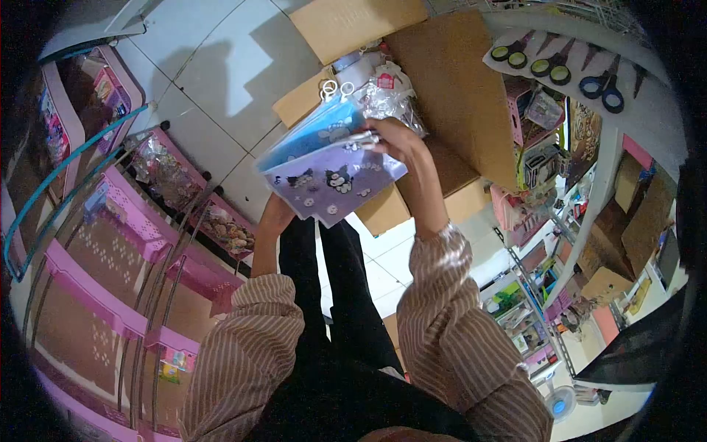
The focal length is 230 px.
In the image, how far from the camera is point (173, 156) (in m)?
0.565

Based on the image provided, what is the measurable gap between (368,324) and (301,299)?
189 mm

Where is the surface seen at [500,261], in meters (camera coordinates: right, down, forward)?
(1.260, 0.374, 1.551)

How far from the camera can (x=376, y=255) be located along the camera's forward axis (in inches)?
45.67

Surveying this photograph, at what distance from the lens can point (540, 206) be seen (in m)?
0.647

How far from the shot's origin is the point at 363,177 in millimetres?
434

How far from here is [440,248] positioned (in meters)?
0.287

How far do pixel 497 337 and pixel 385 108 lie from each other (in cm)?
60.2

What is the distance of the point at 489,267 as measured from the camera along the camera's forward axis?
1.533 metres

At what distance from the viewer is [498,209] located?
710 mm

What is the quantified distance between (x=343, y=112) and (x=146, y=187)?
769 mm

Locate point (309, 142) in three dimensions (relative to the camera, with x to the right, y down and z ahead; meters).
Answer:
(-0.066, -0.125, 0.371)

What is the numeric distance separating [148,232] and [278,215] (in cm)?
45.6

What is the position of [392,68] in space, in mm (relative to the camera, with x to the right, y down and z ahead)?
(126, -420, 539)

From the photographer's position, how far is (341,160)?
0.407 meters

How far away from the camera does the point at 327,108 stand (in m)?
0.336
